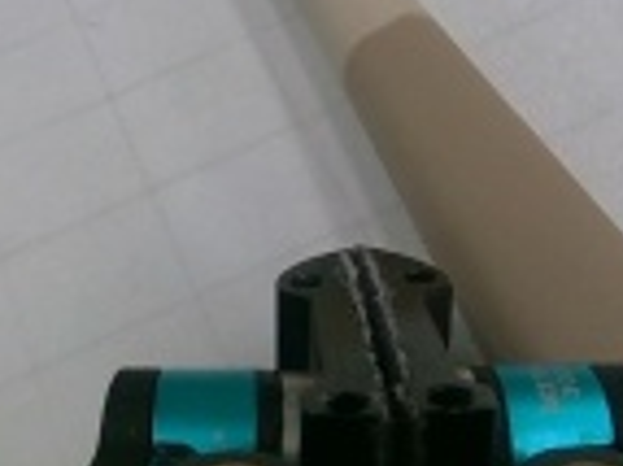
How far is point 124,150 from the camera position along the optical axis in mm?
140

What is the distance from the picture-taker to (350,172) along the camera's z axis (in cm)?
13.2

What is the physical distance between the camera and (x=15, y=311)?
0.418ft

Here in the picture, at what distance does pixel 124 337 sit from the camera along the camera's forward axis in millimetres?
123

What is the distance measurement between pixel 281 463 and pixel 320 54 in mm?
89

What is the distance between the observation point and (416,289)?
90mm

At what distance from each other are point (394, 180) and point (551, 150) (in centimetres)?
2.1

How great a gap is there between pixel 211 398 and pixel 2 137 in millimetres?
84

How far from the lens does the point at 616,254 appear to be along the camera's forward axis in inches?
4.24

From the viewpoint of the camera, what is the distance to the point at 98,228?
0.13 m

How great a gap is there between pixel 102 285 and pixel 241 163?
0.086ft

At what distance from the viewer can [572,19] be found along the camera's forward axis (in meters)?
0.14

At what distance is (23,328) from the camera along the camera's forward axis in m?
0.12

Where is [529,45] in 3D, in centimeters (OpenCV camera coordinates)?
(3.1, -2.7, 14.0)

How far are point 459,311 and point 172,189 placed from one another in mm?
47

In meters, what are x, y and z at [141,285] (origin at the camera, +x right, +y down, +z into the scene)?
(-0.023, 0.007, 0.127)

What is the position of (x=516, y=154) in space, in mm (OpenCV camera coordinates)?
(26, -10, 125)

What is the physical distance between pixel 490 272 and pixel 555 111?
3.7 cm
